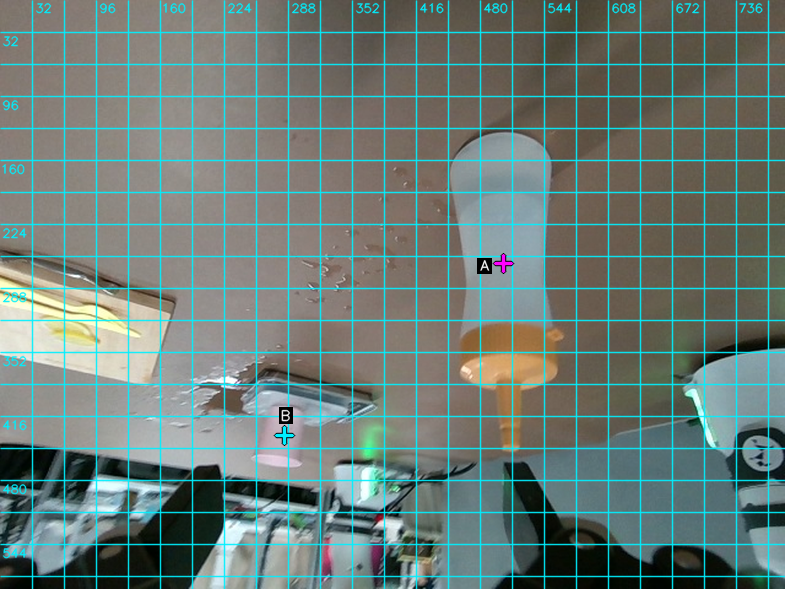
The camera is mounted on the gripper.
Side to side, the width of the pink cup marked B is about 64 millimetres.
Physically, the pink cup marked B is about 93 millimetres in length.
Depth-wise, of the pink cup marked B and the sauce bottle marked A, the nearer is the sauce bottle.
